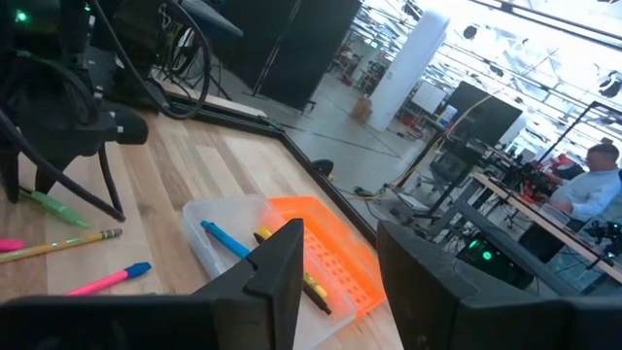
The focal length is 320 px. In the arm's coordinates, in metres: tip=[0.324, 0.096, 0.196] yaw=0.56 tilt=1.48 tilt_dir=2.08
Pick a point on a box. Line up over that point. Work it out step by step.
Box: pixel (204, 249)
Going straight down, the gripper lands: below the picture
Error right in the picture: about -0.030 m
Error up in the picture: about 0.183 m
Picture right, in the arm's axes = (cos(yaw), sin(yaw)) = (cos(0.56), sin(0.56)) = (0.847, 0.531)
Picture up, in the arm's axes = (-sin(yaw), cos(yaw)) = (-0.531, 0.847)
Move = error right * picture right + error up * picture up = -0.030 * (0.847, 0.531) + 0.183 * (-0.531, 0.847) = (-0.123, 0.139) m
Target = tip + move = (0.324, 0.096) + (-0.123, 0.139) = (0.201, 0.235) m
Length of the move = sqrt((-0.123)^2 + 0.139^2) = 0.186 m
Already lined up (within 0.02 m)? 0.186 >= 0.02, so no
